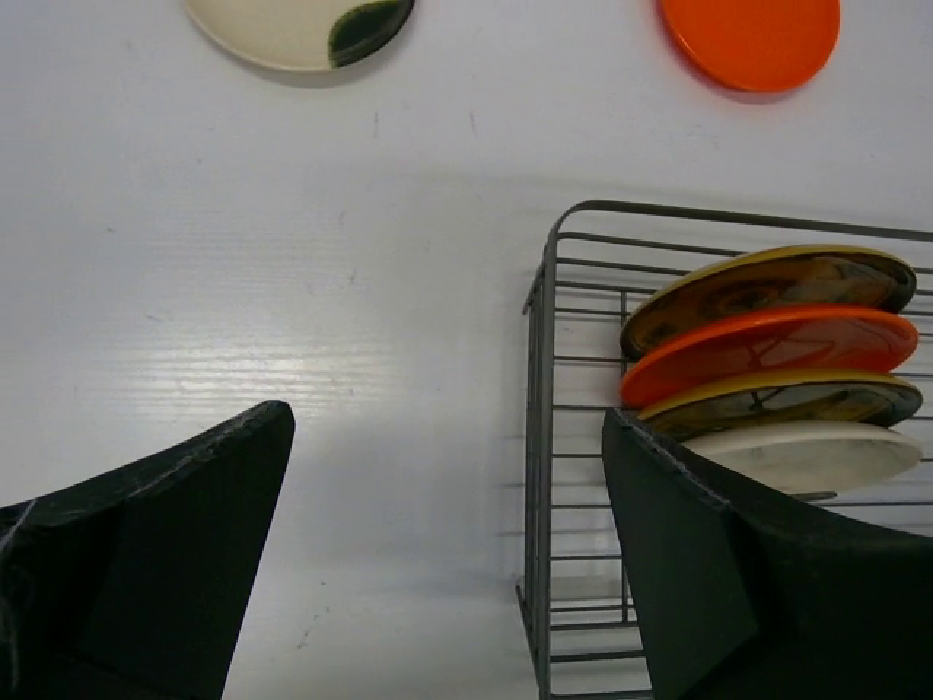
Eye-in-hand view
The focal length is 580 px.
To get the yellow patterned plate at pixel (792, 276) more centred, should the arm rotate the camera a bit right? Yes
To centre the orange plate at pixel (837, 336) by trimming the frame, which side should I trim, left or right? Left
A person stands in front of the camera, facing it. Which of their hands, right or left, is farther from the orange plate at pixel (837, 336)? Right
